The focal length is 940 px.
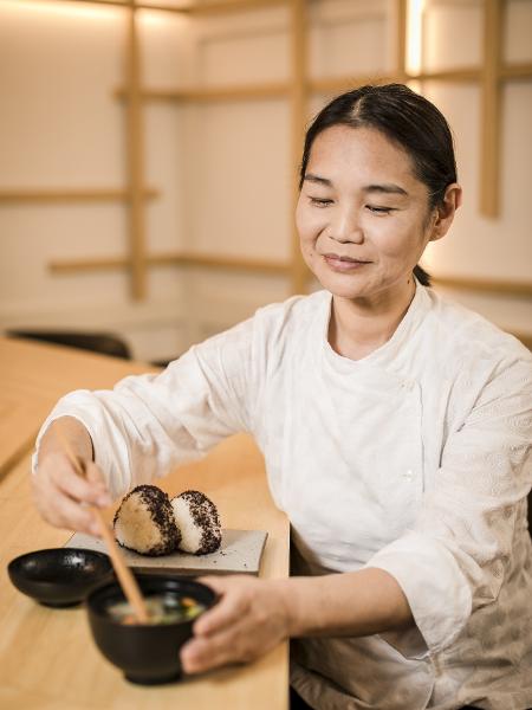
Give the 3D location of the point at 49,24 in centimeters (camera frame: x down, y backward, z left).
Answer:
(-181, -514, 119)

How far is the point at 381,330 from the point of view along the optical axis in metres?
1.70

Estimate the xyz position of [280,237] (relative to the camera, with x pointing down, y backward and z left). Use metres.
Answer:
(-0.67, -5.33, -0.08)

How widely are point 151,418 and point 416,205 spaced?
630 millimetres

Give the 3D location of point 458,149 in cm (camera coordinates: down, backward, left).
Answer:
(-96, -438, -89)

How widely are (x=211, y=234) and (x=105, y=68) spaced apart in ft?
3.76

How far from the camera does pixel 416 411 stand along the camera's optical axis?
162 cm

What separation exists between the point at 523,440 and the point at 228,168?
430cm

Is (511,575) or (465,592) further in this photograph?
(511,575)

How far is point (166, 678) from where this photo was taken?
3.60 feet

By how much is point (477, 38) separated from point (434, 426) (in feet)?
10.3

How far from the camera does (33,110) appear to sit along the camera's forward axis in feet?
16.9

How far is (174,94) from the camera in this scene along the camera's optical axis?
5617 mm

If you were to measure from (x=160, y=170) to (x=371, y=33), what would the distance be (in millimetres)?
1636

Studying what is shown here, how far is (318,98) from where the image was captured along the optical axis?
4.99 m

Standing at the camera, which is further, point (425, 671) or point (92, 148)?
point (92, 148)

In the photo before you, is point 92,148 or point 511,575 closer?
point 511,575

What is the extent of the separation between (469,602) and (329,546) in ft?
1.34

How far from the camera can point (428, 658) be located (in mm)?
1538

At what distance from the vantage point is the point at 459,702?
1566 millimetres

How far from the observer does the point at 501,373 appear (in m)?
1.59

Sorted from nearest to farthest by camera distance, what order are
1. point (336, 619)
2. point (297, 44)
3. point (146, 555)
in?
point (336, 619)
point (146, 555)
point (297, 44)

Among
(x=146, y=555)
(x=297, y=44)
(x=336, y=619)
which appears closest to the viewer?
(x=336, y=619)
